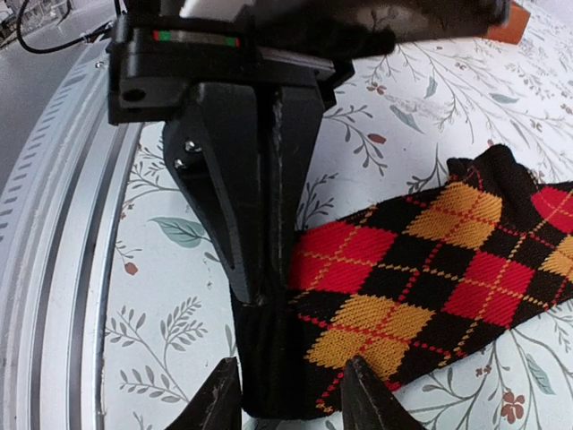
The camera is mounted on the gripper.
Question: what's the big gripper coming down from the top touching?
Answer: the black end of an argyle sock

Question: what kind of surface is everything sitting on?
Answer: a pale surface with a leaf and flower print

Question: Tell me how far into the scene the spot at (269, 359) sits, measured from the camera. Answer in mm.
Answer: 100 mm

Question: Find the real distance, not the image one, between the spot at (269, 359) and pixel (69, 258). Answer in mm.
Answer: 127 mm

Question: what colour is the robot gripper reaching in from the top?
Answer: mostly black

